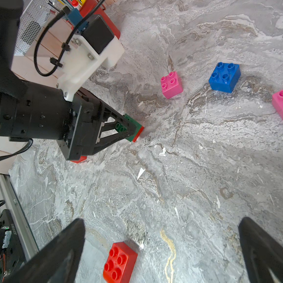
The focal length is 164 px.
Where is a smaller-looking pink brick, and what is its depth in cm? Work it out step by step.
Pixel: (171, 84)
Edges: (166, 75), (176, 95)
Apparent size = √((176 - 166)² + (95 - 75)²) = 22 px
True size ≈ 3.8 cm
Distance = focal length · true size / apparent size = 164 · 3.8 / 22 = 28.3 cm
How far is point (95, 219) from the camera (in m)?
0.285
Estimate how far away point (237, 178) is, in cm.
19.4
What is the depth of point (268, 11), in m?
0.257
